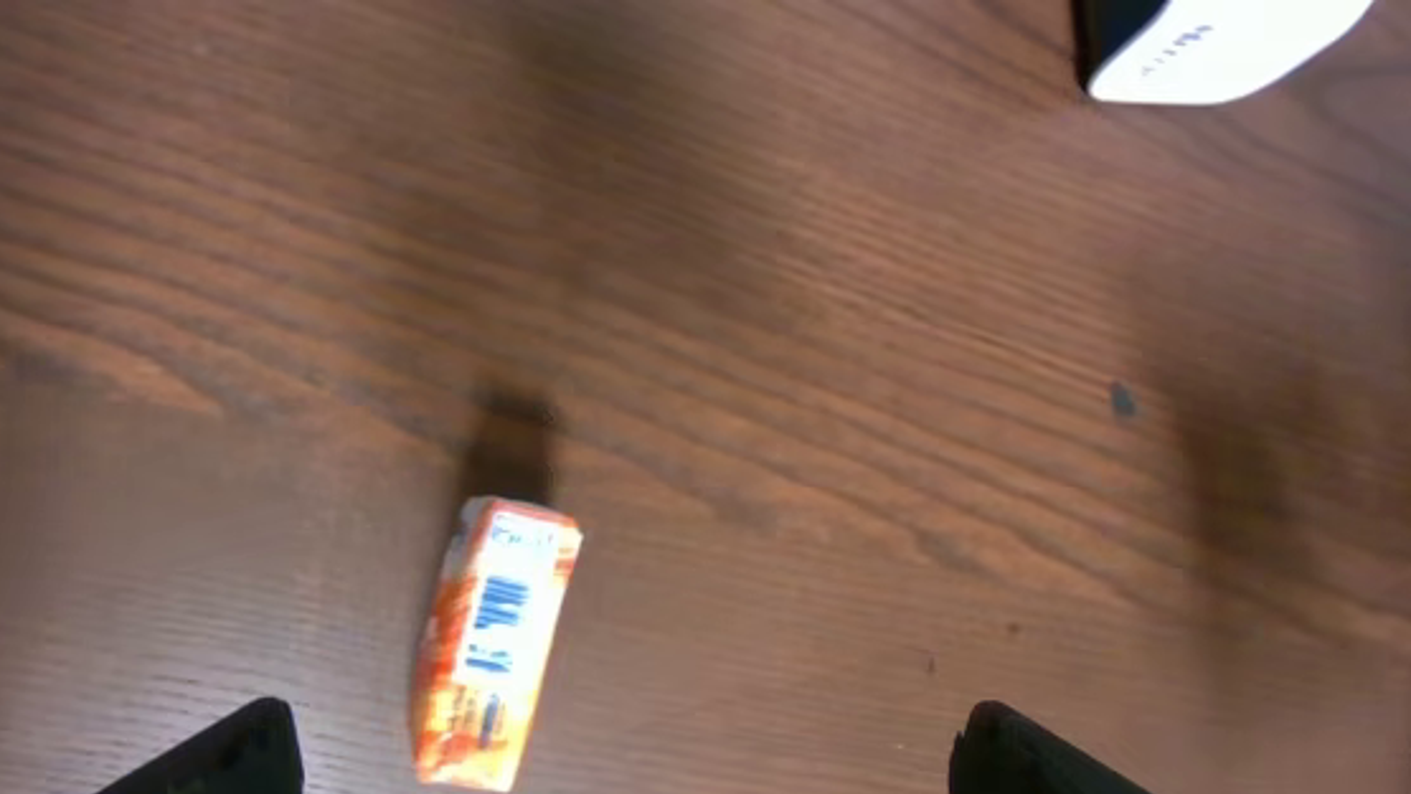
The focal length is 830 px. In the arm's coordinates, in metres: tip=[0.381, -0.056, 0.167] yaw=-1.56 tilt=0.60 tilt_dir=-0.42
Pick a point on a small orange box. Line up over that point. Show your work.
Small orange box: pixel (516, 546)
Where the gripper would land: (487, 624)
Error right in the image ≈ 0.007 m
Error up in the image ≈ 0.020 m
Image right, in the arm's axes = (cos(yaw), sin(yaw)) = (cos(-1.56), sin(-1.56)) = (0.011, -1.000)
Image up, in the arm's axes = (-sin(yaw), cos(yaw)) = (1.000, 0.011)
Move = error right × image right + error up × image up = 0.007 × (0.011, -1.000) + 0.020 × (1.000, 0.011) = (0.020, -0.007) m
New position = tip + move = (0.381, -0.056) + (0.020, -0.007) = (0.401, -0.063) m
Distance to move = √(0.020² + (-0.007)²) = 0.021 m
Already lined up (within 0.02 m)? 0.021 ≥ 0.02, so no
